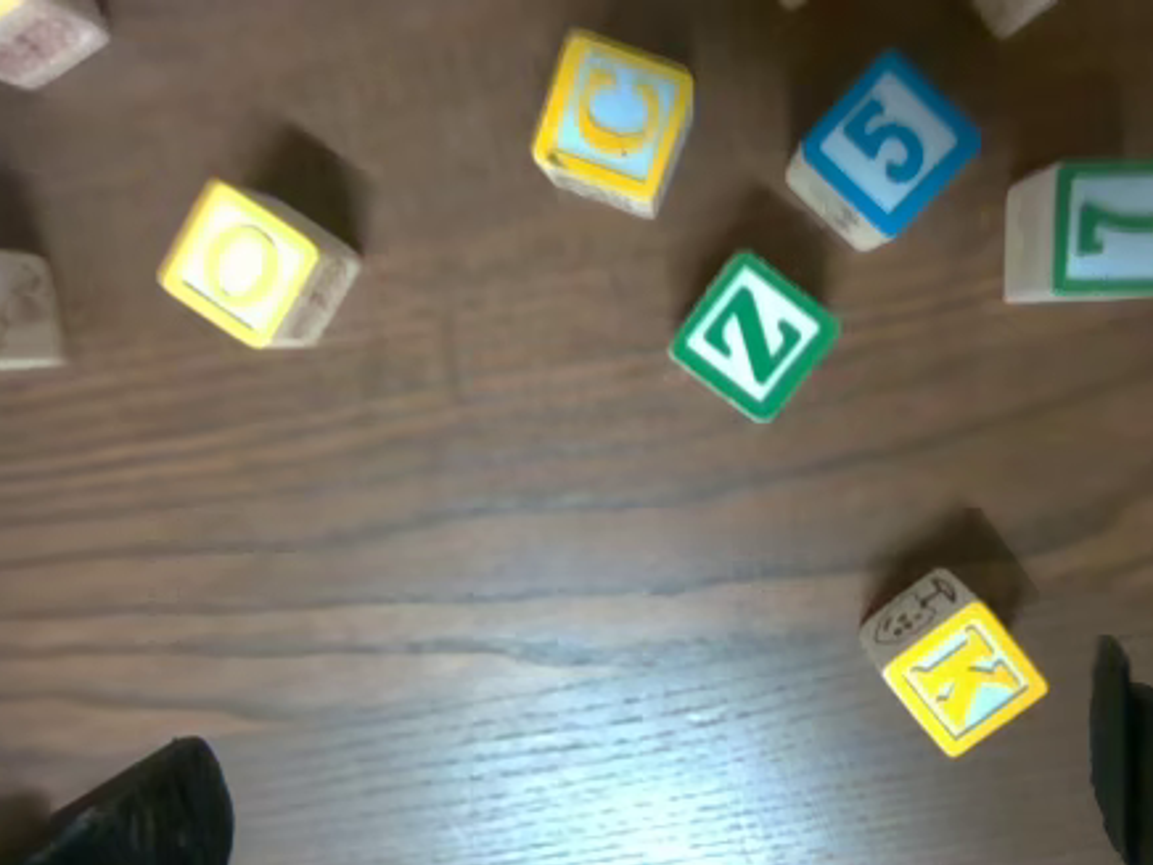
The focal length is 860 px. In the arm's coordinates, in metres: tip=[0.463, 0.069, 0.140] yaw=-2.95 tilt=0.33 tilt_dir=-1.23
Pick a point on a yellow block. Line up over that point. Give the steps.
Yellow block: pixel (963, 678)
Going straight down, the gripper lands at: (663, 543)
Error right in the image ≈ 0.075 m
Error up in the image ≈ -0.028 m
Image right, in the arm's axes = (cos(yaw), sin(yaw)) = (cos(-2.95), sin(-2.95)) = (-0.982, -0.190)
Image up, in the arm's axes = (-sin(yaw), cos(yaw)) = (0.190, -0.982)
Move = error right * image right + error up * image up = 0.075 * (-0.982, -0.190) + (-0.028) * (0.190, -0.982) = (-0.079, 0.013) m
Target = tip + move = (0.463, 0.069) + (-0.079, 0.013) = (0.384, 0.082) m
Distance to move = sqrt((-0.079)^2 + 0.013^2) = 0.080 m
Lined up to begin with (within 0.02 m)? 0.080 >= 0.02, so no
